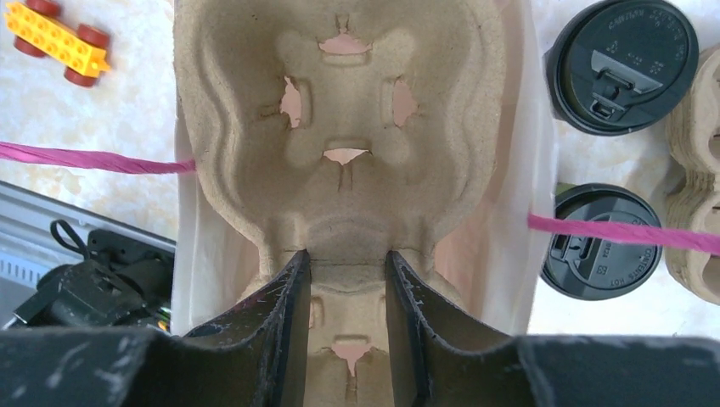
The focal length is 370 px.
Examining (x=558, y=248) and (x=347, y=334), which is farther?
(x=558, y=248)

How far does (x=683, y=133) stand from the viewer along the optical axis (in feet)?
0.949

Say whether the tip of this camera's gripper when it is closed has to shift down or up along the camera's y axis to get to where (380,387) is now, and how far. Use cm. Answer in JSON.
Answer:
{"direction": "down", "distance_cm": 5.5}

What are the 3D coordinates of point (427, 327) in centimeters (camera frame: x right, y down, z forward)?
(1.4, 2.5, 7.4)

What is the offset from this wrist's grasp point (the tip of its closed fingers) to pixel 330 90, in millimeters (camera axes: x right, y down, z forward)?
(-9, -69, 5)

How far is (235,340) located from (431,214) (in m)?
0.091

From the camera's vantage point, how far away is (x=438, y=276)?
0.147 metres

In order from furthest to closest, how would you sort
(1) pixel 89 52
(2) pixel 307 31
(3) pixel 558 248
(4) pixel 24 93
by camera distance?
(4) pixel 24 93
(1) pixel 89 52
(3) pixel 558 248
(2) pixel 307 31

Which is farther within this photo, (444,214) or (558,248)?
(558,248)

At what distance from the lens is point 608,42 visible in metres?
0.233

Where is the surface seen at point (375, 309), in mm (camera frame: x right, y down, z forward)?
(6, 43, 151)

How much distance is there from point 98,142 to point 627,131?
1.744ft

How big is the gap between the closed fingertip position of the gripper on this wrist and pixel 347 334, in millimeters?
34

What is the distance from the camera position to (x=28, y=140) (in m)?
0.447

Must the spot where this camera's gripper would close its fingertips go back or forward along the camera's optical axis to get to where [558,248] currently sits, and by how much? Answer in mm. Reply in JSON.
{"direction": "forward", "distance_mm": 114}

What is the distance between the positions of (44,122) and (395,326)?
1.752 ft

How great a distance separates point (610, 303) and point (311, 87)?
0.401 m

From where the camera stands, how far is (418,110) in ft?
0.478

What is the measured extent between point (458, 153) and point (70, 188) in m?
0.514

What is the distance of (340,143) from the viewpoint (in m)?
0.162

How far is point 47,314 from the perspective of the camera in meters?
0.312

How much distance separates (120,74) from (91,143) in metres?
0.094

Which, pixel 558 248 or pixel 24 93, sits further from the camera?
pixel 24 93

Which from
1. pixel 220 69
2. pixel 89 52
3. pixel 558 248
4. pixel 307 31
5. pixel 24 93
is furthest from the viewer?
pixel 24 93

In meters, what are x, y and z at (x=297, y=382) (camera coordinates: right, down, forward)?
(-0.016, 0.045, 0.093)

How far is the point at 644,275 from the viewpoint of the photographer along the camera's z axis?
10.37 inches

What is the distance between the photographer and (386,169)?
156 millimetres
